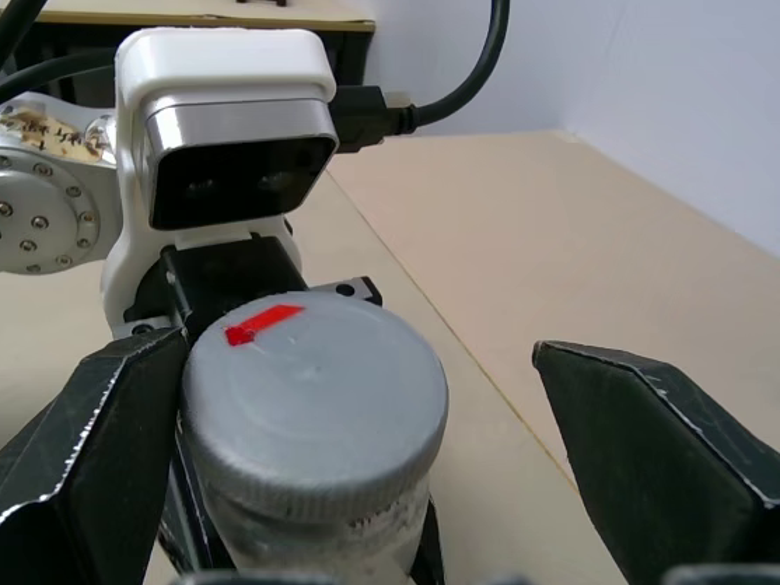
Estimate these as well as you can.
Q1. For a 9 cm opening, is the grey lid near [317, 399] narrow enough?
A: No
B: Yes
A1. B

